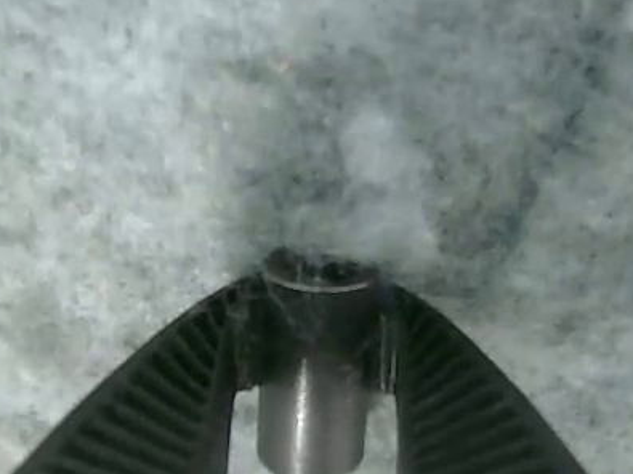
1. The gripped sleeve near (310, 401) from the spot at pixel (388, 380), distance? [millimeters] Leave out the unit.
13
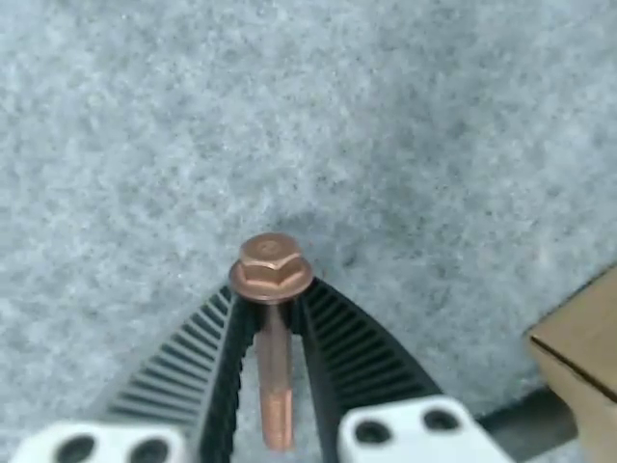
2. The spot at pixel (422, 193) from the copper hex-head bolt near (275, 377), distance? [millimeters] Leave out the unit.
72
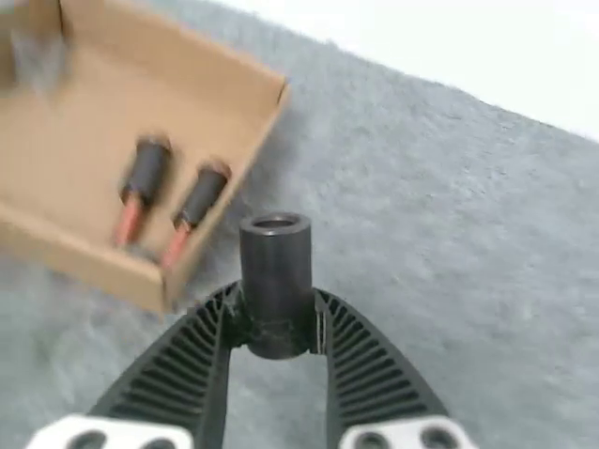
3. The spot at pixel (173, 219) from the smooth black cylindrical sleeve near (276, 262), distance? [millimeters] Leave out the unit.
172
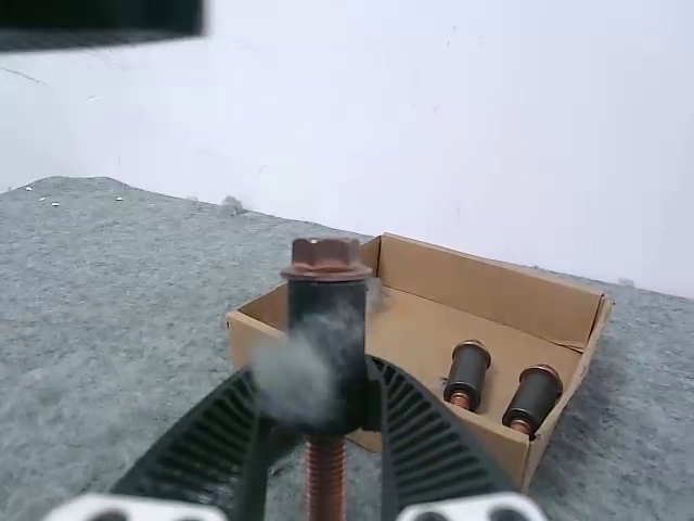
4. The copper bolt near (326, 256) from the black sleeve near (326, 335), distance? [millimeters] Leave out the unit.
18
